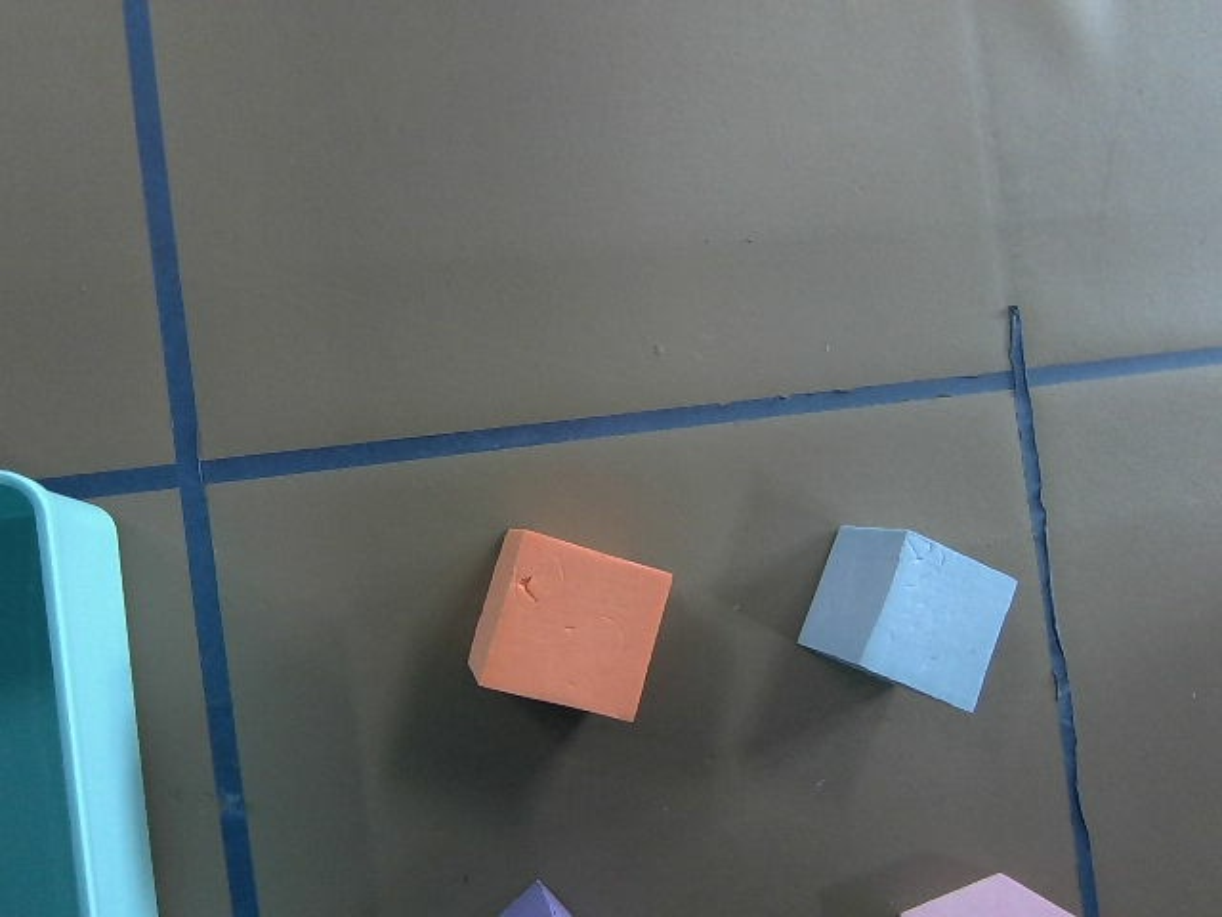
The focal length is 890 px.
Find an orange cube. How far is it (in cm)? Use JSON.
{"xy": [566, 635], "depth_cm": 33.9}
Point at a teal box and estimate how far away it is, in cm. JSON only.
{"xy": [48, 543], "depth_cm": 26.3}
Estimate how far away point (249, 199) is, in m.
0.373
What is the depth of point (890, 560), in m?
0.381
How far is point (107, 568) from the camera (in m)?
0.332
